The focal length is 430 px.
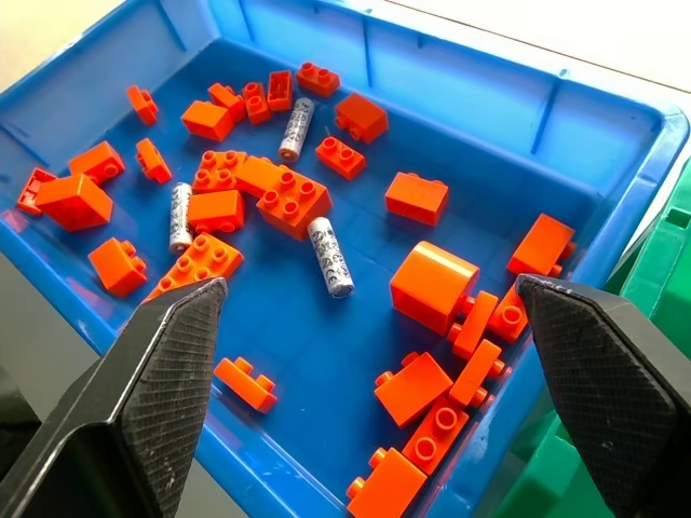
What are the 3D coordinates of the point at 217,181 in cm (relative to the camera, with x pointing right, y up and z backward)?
(-7.5, 4.8, -26.2)

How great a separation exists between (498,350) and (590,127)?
0.11m

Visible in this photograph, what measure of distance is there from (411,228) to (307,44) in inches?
5.83

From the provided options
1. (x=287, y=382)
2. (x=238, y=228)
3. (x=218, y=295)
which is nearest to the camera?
(x=218, y=295)

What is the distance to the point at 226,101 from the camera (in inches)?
11.36

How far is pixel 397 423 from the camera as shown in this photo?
0.17 meters

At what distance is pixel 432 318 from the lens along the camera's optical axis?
0.19m

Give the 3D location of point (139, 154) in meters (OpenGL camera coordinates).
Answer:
(-0.136, 0.071, -0.287)

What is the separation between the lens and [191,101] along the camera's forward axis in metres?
0.31

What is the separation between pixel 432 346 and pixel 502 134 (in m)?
0.12

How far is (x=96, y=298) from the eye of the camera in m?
0.23

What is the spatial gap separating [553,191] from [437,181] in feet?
0.20

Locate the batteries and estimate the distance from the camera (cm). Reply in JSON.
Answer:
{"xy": [330, 257], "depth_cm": 22.0}

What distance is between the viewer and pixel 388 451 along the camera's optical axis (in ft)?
0.54

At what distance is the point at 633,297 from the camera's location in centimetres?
13.8

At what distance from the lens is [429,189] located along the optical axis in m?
0.23

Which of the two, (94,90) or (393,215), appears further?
(94,90)

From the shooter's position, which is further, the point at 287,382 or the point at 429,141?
the point at 429,141
